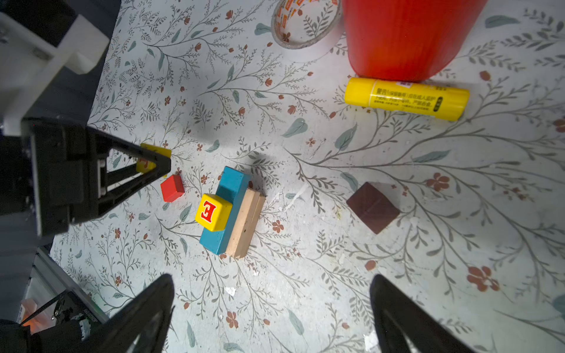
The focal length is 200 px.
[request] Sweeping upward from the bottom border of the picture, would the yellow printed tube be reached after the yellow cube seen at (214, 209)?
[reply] yes
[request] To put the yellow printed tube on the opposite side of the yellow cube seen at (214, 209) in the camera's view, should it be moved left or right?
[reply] left
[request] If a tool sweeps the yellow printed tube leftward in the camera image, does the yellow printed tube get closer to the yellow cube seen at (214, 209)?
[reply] yes
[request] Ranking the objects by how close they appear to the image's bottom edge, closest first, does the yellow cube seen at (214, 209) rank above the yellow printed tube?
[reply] yes
